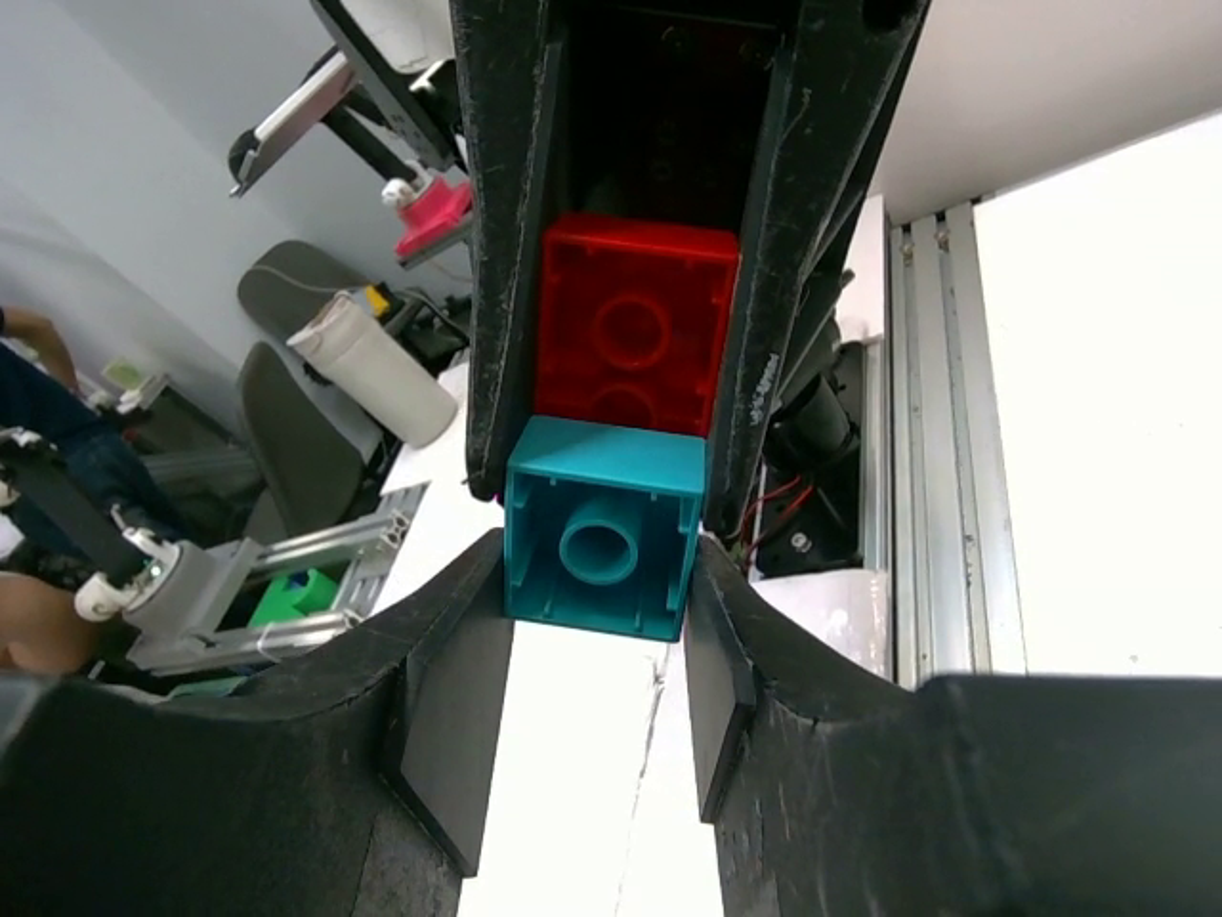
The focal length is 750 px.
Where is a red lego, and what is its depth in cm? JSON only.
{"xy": [634, 306], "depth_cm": 12.2}
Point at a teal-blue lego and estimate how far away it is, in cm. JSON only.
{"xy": [604, 501], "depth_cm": 12.5}
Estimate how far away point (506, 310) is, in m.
0.11
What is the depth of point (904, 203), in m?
0.68
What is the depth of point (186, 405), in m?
2.58
